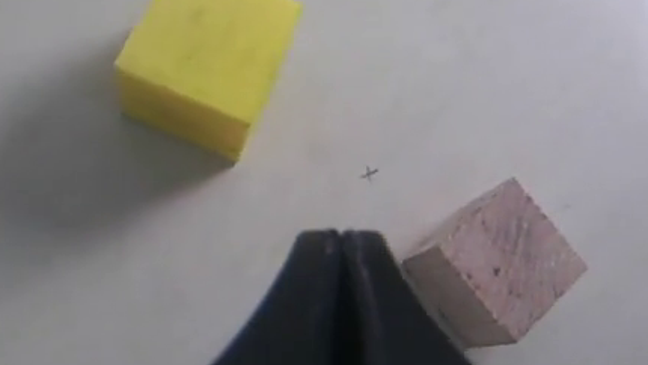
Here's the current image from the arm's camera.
Seen from the camera, which direction should I sweep my arm to get from the yellow cube at (196,68) over to the small wood cube at (498,264): right or left? Format: JSON
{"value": "right"}

Suppose the picture is rotated 180 degrees. Which side of the gripper would the yellow cube at (196,68) then be on, left or right? Format: JSON
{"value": "right"}

If I nudge the small wood cube at (498,264) horizontally to decrease its separation from the gripper, does it move left or right? Format: JSON
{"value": "left"}

